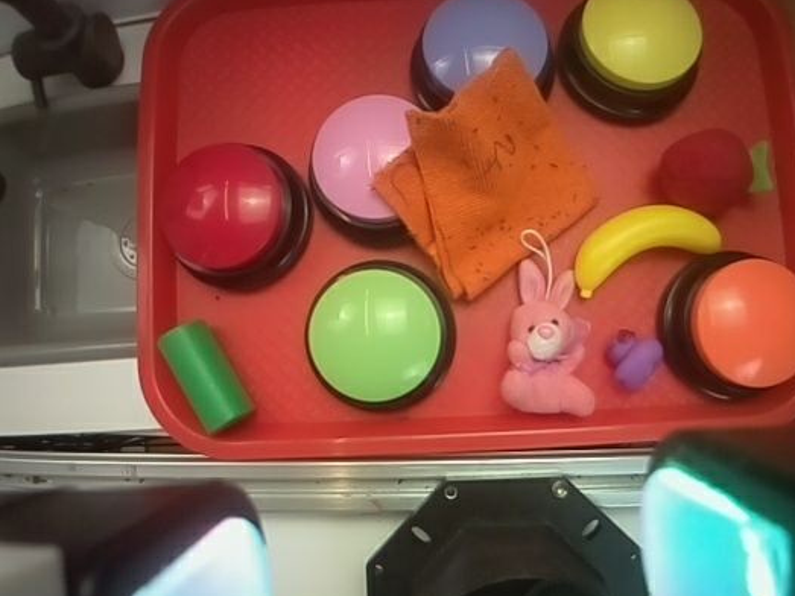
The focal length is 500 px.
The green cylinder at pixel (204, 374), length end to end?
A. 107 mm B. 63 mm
B
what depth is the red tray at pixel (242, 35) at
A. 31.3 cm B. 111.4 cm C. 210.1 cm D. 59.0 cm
A
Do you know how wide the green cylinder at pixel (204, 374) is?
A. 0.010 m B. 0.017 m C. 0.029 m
C
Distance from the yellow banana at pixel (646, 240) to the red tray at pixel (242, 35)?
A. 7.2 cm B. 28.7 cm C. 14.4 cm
B
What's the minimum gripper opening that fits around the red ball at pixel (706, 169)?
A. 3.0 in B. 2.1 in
B
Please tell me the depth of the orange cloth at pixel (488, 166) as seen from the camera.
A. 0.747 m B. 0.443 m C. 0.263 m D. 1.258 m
C
